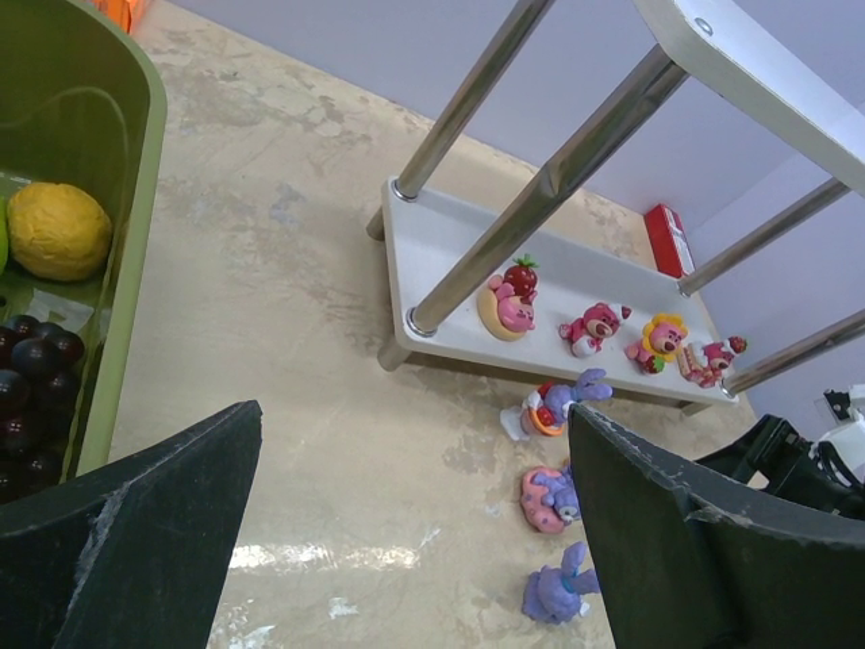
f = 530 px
Query: If the image is revealed gradually from the bottom up, which of the lemon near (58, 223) or the purple-blue bunny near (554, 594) appears first?
Result: The purple-blue bunny.
Query: If each object's y is its pixel distance from the top edge of the image, which is nearer zero, the purple-blue bunny or the lemon?
Result: The lemon.
Query: If the gripper were lined up over the lemon but meant to reach the purple-blue bunny, which way should it shift in the image, left or right?
Result: Right.
Query: Using column numbers that increase to the right, is the column of the purple-blue bunny the bigger number compared with the lemon?
Result: Yes.
